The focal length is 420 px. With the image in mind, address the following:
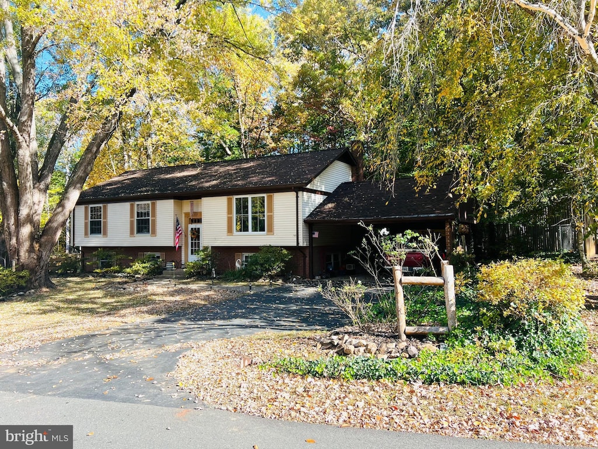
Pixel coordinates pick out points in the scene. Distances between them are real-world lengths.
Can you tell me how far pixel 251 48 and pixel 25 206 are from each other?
1052cm

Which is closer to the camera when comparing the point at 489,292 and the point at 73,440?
the point at 73,440

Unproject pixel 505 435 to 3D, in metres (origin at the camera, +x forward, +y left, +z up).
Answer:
(4.05, -2.00, -2.04)

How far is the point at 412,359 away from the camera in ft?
19.6

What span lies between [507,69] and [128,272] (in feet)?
59.0

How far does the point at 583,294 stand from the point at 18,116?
61.3ft

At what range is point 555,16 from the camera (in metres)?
6.97

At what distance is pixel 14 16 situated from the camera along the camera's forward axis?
14.2m

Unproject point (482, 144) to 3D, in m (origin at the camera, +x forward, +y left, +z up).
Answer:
(9.47, -4.14, 1.80)

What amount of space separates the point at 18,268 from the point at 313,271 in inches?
452

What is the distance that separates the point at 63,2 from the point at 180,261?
12.6 m

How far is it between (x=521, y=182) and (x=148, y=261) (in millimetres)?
16976

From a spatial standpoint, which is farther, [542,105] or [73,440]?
[542,105]

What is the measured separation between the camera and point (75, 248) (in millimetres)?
26047

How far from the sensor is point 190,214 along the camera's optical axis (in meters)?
21.9

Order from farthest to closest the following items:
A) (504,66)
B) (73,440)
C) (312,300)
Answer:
(312,300)
(504,66)
(73,440)

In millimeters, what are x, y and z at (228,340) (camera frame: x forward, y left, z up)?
(7941, 1335, -2199)

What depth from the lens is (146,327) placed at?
9.38 meters

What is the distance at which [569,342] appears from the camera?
6.09m

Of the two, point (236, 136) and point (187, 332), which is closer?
point (187, 332)

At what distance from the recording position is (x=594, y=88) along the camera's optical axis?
8180mm

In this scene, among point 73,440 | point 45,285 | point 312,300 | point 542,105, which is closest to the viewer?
point 73,440

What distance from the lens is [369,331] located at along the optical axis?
7.21m
